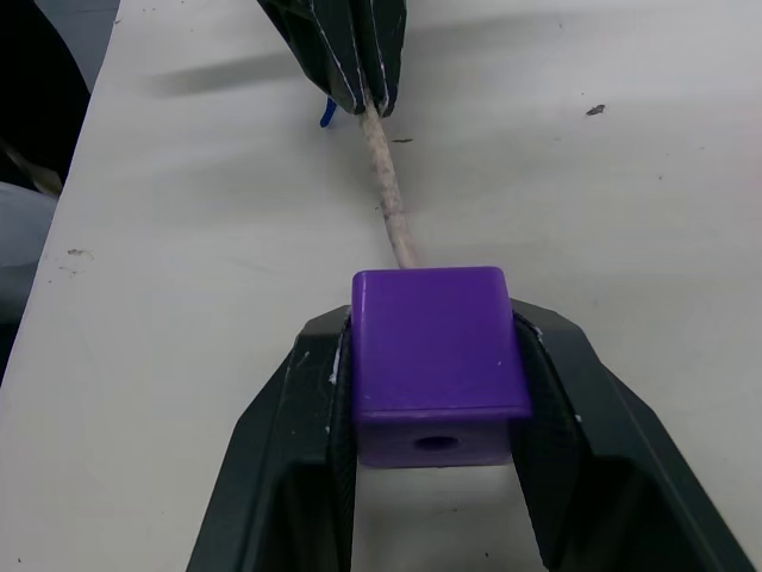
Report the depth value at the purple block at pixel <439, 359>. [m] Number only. 0.075
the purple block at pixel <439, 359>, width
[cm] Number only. 2.7
